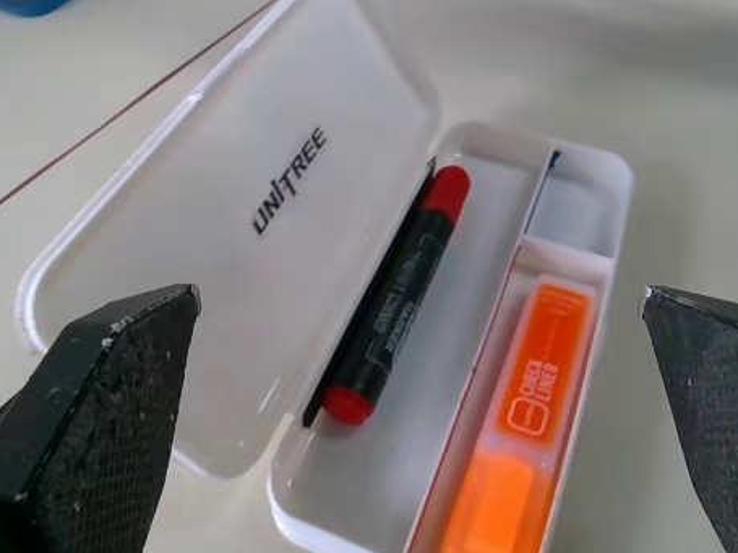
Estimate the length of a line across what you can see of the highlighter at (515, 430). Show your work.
Actual size ≈ 2.5 cm
Endpoints: (485, 420), (563, 446)
Size in pixels = √((563 − 485)² + (446 − 420)²) = 82 px
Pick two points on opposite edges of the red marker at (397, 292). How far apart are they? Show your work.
Actual size ≈ 1.6 cm
Endpoints: (381, 285), (421, 304)
Size in pixels = √((421 − 381)² + (304 − 285)²) = 44 px
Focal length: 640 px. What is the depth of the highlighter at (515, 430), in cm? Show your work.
Distance from the camera = focal length × actual size / size in pixels = 640 × 2.5 / 82 = 19.5 cm
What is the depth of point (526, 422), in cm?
20.5
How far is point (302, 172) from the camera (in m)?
0.23
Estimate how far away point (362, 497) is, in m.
0.20
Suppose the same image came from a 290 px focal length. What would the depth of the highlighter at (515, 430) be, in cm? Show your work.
Distance from the camera = focal length × actual size / size in pixels = 290 × 2.5 / 82 = 8.8 cm
